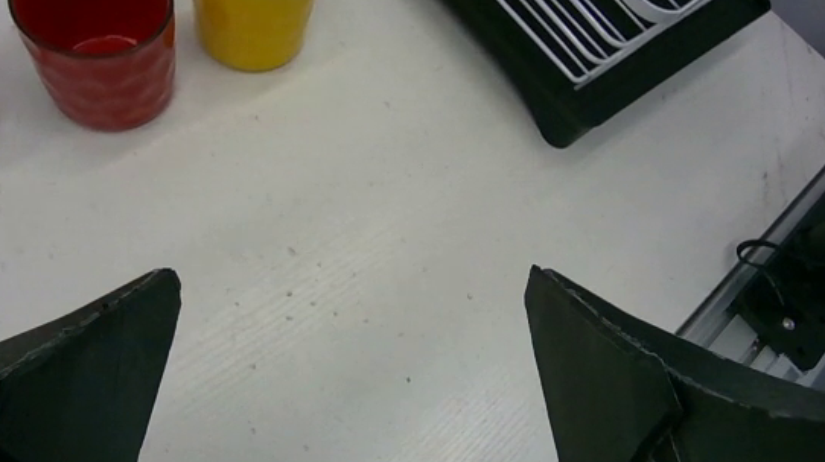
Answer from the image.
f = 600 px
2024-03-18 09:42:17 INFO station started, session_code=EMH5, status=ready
Operator: Advance the TCP 8.8 inches along its approach direction: would it remain short of the red cup seen at (x=93, y=31)?
Robot: yes
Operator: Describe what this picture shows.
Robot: Two dark gripper fingers reach over a scuffed white surface with a red cup, a yellow cup-like container and a black object with white lines near the top.
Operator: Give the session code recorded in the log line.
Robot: EMH5
Operator: Looking at the image, is the red cup seen at (x=93, y=31) situated on the gripper's left or right?
Robot: Left, that's it.
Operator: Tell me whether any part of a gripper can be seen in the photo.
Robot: Yes, two dark gripper fingers are visible at the lower edges.
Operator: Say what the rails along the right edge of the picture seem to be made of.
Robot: They seem to be made of metal.
